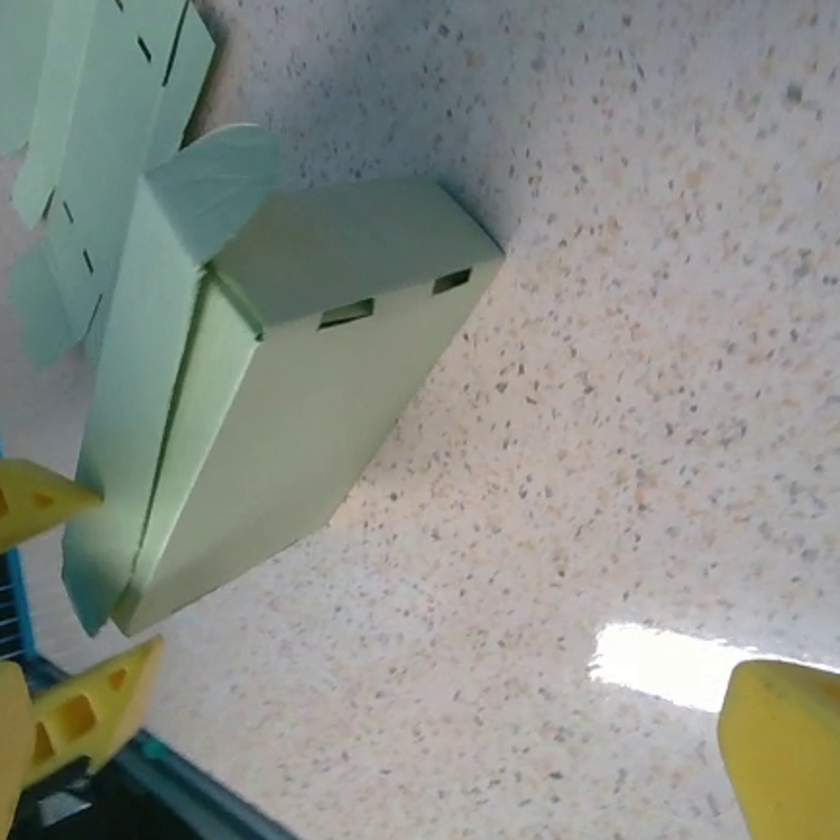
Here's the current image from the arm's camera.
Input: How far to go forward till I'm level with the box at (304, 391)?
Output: 11.8 centimeters along the approach axis.
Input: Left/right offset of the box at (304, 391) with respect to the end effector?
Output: Maybe 1.7 centimeters left.
